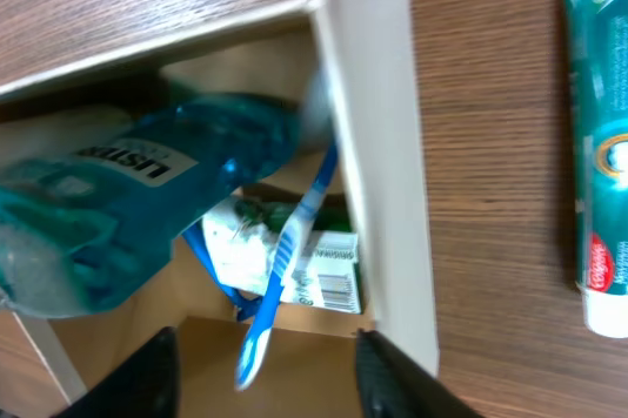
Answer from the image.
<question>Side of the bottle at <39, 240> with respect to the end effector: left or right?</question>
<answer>Left.</answer>
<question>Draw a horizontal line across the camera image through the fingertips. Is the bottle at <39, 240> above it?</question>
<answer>Yes.</answer>
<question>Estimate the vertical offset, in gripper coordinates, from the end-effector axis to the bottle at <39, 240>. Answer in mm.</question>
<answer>Up 27 millimeters.</answer>
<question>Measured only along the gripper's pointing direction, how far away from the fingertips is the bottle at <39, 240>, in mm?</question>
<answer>5 millimeters.</answer>
